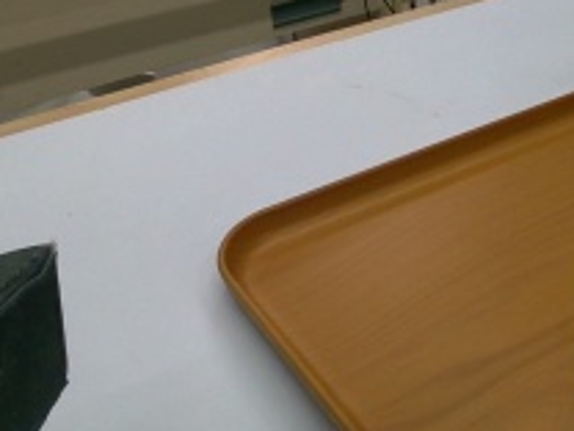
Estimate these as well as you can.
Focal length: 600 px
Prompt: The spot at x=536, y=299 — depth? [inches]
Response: 8 in

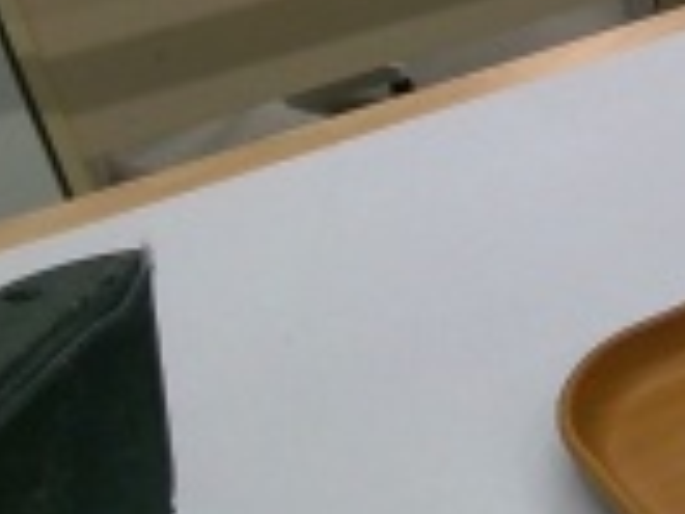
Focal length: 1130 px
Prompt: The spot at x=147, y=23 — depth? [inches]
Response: 56 in

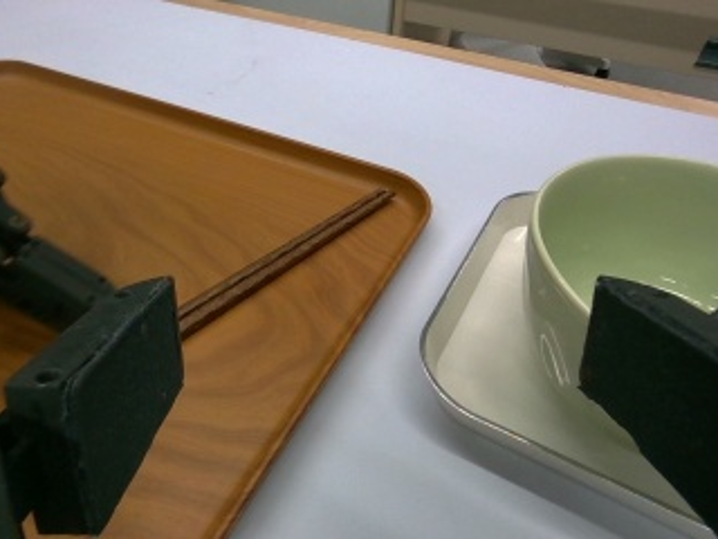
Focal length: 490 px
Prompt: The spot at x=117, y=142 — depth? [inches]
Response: 12 in

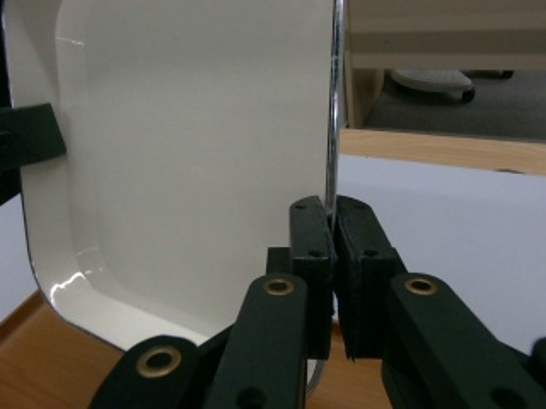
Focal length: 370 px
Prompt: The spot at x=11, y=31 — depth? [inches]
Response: 7 in

